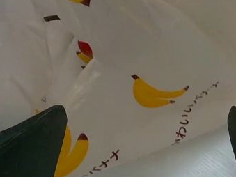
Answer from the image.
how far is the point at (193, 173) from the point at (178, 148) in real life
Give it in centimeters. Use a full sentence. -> Measured in 3D, the distance from the point at (178, 148) to the point at (193, 173) is 3.2 cm.
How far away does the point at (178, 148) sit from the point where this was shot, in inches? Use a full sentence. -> In camera coordinates, the point at (178, 148) has a depth of 12.8 in.
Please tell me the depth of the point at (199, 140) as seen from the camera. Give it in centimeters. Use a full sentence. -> The z-distance from the camera to the point at (199, 140) is 31.9 cm.
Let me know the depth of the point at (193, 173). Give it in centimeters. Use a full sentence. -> From where the picture was taken, the point at (193, 173) is about 31.0 cm away.
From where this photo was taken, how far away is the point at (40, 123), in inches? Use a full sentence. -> The point at (40, 123) appears at a camera distance of 4.8 in.
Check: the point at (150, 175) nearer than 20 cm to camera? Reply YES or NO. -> NO.
